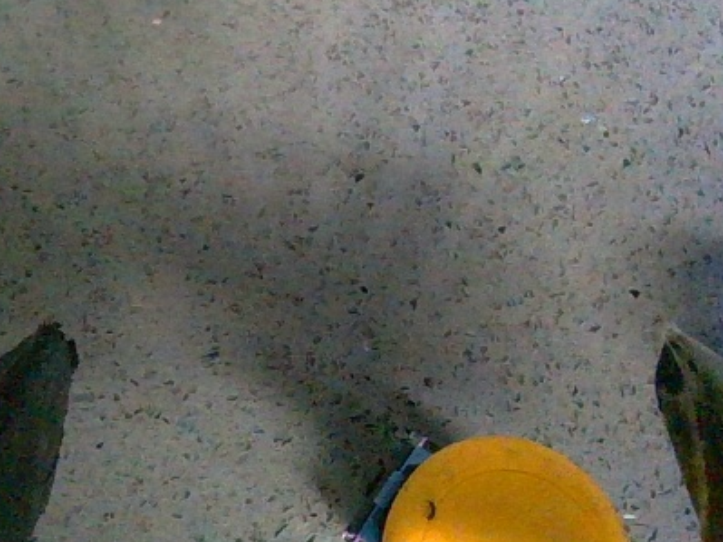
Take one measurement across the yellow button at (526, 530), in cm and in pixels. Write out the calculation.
Real size ≈ 3.7 cm
Edges: (383, 530), (626, 530)
Size in the image = 626 - 383 = 243 px
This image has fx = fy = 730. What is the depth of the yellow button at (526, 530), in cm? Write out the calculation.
Depth = focal length × real size / size in the image = 730 × 3.7 / 243 = 11.1 cm
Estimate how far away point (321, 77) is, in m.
0.236
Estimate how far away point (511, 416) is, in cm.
18.9
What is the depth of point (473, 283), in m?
0.205
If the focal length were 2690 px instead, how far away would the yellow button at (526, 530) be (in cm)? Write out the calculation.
Depth = focal length × real size / size in the image = 2690 × 3.7 / 243 = 41.0 cm
